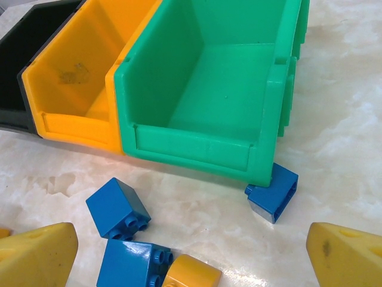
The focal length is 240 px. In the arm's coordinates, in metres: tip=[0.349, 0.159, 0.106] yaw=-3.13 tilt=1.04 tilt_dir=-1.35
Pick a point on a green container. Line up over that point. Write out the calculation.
Green container: pixel (221, 90)
Spot straight below the gripper: (235, 260)
Error right in the image: about 0.003 m
Error up in the image: about 0.158 m
Image right, in the arm's axes = (cos(yaw), sin(yaw)) = (cos(-3.13), sin(-3.13)) = (-1.000, -0.012)
Image up, in the arm's axes = (-sin(yaw), cos(yaw)) = (0.012, -1.000)
Move = error right * image right + error up * image up = 0.003 * (-1.000, -0.012) + 0.158 * (0.012, -1.000) = (-0.001, -0.158) m
New position = tip + move = (0.349, 0.159) + (-0.001, -0.158) = (0.348, 0.001) m
Distance to move = sqrt((-0.001)^2 + (-0.158)^2) = 0.158 m
Lined up already (within 0.02 m)? 0.158 >= 0.02, so no
